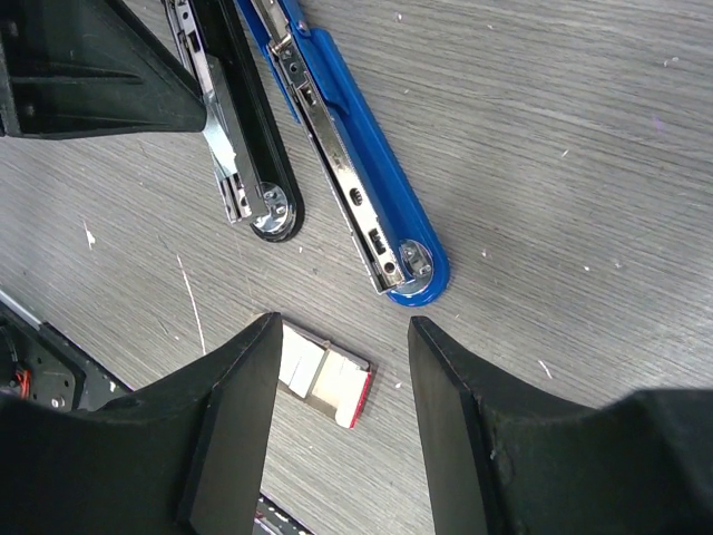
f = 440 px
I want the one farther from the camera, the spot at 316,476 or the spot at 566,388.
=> spot at 316,476
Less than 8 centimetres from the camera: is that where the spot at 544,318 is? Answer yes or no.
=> no
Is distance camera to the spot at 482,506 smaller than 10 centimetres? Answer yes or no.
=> yes
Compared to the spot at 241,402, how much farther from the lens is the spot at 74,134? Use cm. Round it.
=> 9
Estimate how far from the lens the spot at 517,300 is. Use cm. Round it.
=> 21
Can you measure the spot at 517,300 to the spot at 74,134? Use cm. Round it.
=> 21
